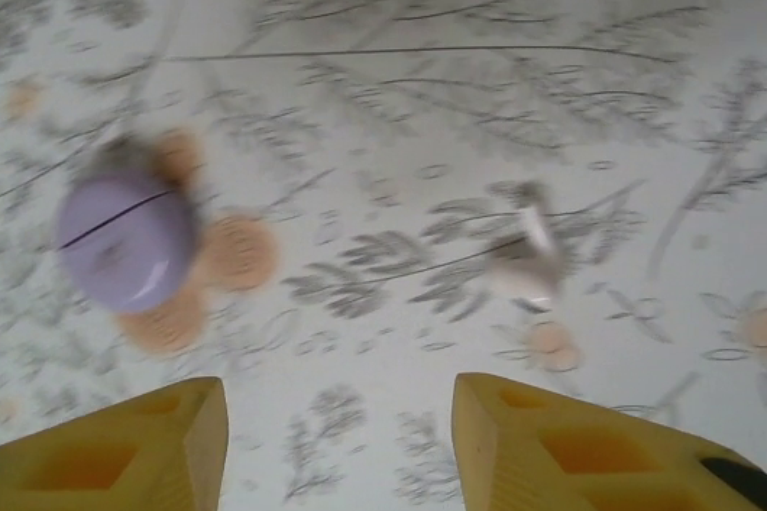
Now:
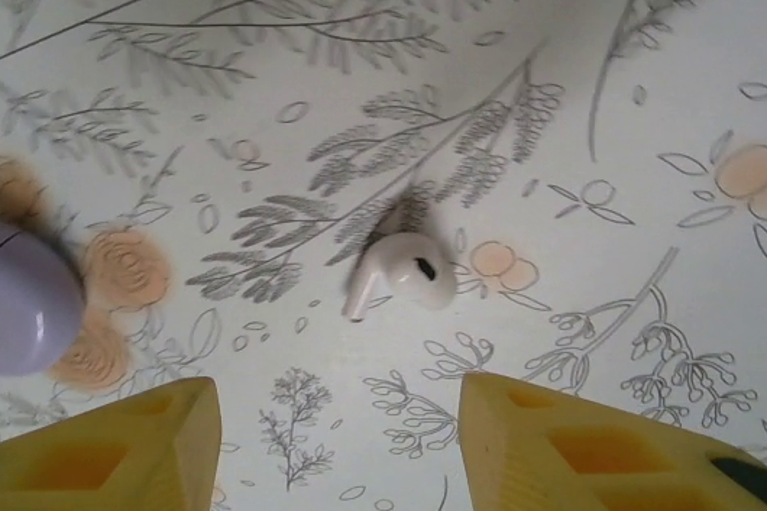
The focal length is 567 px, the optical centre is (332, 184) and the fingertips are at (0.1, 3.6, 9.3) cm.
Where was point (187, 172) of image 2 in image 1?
[328, 191]
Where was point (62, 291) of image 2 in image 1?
[185, 251]
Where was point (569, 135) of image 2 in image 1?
[639, 255]
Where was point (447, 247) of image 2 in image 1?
[513, 316]
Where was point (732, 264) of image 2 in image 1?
[737, 401]
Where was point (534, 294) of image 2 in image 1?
[571, 378]
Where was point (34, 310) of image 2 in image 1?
[161, 257]
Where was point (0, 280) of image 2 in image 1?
[147, 223]
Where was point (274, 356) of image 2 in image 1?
[329, 369]
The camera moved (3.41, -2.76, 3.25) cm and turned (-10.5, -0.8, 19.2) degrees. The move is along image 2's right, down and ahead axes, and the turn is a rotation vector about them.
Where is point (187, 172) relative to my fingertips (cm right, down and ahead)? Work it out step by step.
Same point in image 1: (328, 191)
Lens distortion: small
Corrected for the turn = (328, 191) rotated by (10.5, 0.8, -19.2) degrees = (321, 88)
Disparity in x = 321 − 187 = 134 px
Pixels from centre = 321 − 332 = -11 px
Depth = (focal length × move right − pixels from centre × move ahead) / disparity = (567 × 3.41 − (-11) × 3.25) / 134 = (1933.47 − (-35.75)) / 134 = 1969.22 / 134 = 14.7 cm
Right of the camera = (x − centre x) × depth / focal length = (187 − 332) × 14.7 / 567 = -3.8 cm
Down from the camera = (y − centre y) × depth / focal length = (172 − 184) × 14.7 / 567 = -0.3 cm
Offset = (right, down, depth) − fingertips = (-3.8, -0.3, 14.7) − (0.1, 3.6, 9.3) = (-3.9, -3.9, 5.4) cm
Between the fingers? no
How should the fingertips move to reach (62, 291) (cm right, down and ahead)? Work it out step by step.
Same point in image 1: (185, 251)
Lens distortion: small
Corrected for the turn = (185, 251) rotated by (10.5, 0.8, -19.2) degrees = (208, 191)
Disparity in x = 208 − 62 = 146 px
Pixels from centre = 208 − 332 = -124 px
Depth = (focal length × move right − pixels from centre × move ahead) / disparity = (567 × 3.41 − (-124) × 3.25) / 146 = (1933.47 − (-403)) / 146 = 2336.47 / 146 = 16.0 cm
Right of the camera = (x − centre x) × depth / focal length = (62 − 332) × 16.0 / 567 = -7.6 cm
Down from the camera = (y − centre y) × depth / focal length = (291 − 184) × 16.0 / 567 = 3.0 cm
Offset = (right, down, depth) − fingertips = (-7.6, 3.0, 16.0) − (0.1, 3.6, 9.3) = (-7.7, -0.6, 6.7) cm
Between the fingers? no
